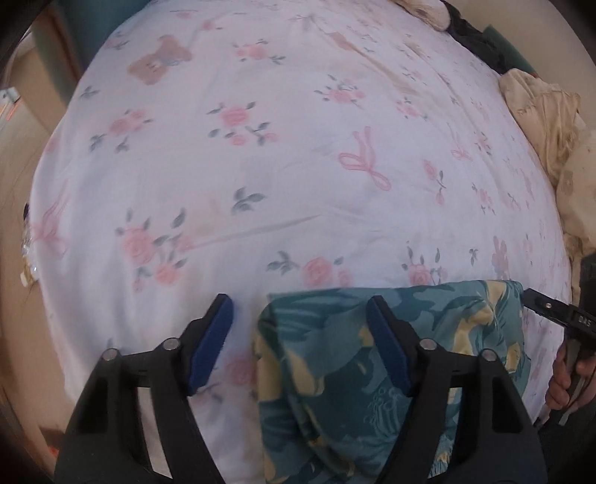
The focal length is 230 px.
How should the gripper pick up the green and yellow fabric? Pinch a raised fold gently and lift slowly so the sheet underneath isn't grabbed too.
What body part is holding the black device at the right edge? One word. Hand
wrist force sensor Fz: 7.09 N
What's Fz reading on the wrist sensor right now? 7.09 N
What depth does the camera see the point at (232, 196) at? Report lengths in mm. 134
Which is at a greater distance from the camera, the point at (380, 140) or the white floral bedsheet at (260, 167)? point at (380, 140)
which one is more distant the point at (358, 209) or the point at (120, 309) point at (358, 209)
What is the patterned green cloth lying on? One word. Bedsheet
